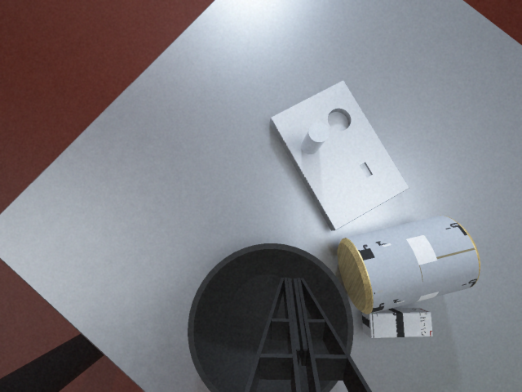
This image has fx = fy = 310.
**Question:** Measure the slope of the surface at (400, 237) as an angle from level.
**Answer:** Around 49 deg.

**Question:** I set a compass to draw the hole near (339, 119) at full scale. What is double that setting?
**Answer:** Around 1.0 inches.

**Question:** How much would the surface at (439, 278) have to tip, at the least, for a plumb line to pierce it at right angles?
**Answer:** Around 22 deg.

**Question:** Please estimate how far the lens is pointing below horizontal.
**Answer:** Around 81 deg.

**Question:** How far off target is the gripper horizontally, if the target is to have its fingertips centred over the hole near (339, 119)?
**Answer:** Around 6.9 inches.

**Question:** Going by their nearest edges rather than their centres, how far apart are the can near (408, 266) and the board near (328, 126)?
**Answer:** Around 0.5 inches.

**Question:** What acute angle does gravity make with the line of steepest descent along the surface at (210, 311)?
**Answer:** Around 31 deg.

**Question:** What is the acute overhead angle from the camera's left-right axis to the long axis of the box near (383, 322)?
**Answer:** Around 1 deg.

